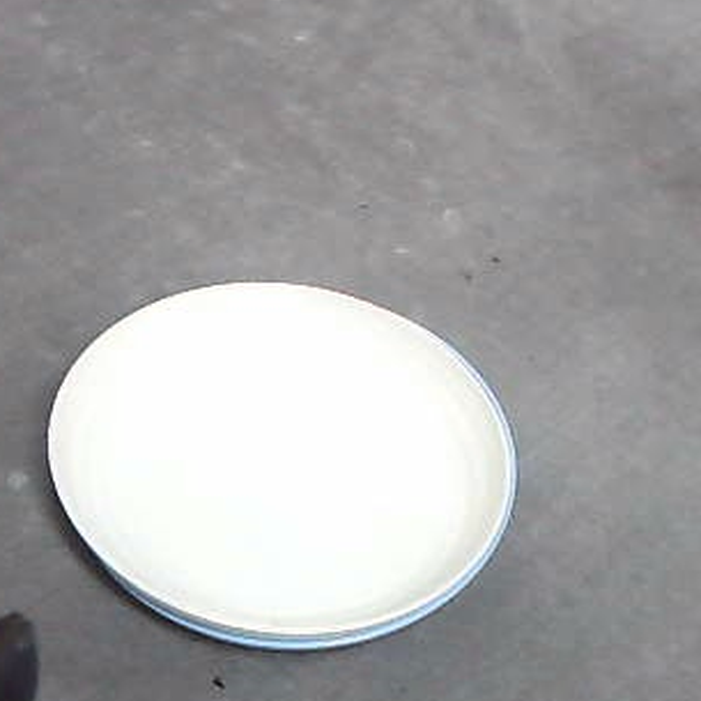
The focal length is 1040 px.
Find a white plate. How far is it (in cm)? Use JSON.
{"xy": [283, 460], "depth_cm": 48.9}
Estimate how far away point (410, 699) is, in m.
0.425
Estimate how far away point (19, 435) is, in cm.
48.6
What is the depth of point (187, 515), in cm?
46.1
